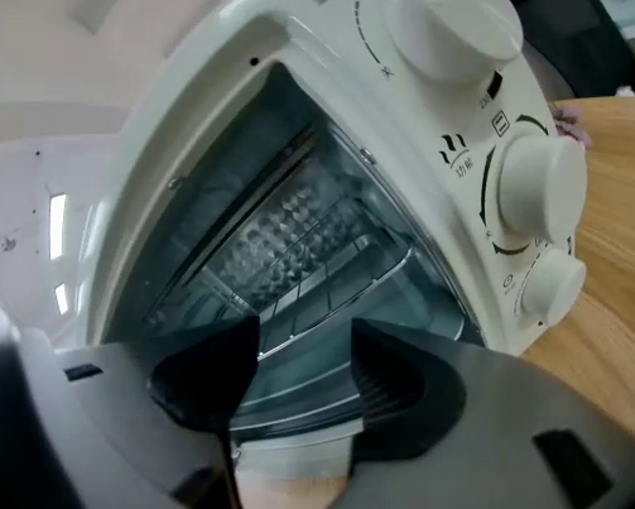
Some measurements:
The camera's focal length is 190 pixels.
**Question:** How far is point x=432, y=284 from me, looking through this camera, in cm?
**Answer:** ~13.2 cm

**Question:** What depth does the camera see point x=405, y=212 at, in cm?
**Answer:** ~6.9 cm

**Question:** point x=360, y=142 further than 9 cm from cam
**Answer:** no

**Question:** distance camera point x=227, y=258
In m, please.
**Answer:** ~0.338 m

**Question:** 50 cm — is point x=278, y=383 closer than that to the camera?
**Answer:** yes

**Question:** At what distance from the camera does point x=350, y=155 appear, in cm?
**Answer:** ~6.8 cm

